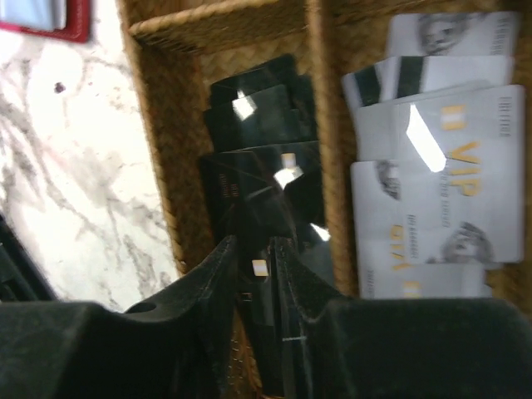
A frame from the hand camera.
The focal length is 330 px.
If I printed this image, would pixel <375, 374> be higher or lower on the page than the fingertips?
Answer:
Lower
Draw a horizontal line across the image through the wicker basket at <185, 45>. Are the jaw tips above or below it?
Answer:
Below
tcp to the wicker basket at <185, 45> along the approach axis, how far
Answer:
9.1 centimeters
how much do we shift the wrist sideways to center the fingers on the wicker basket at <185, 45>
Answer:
Left 3.7 centimeters
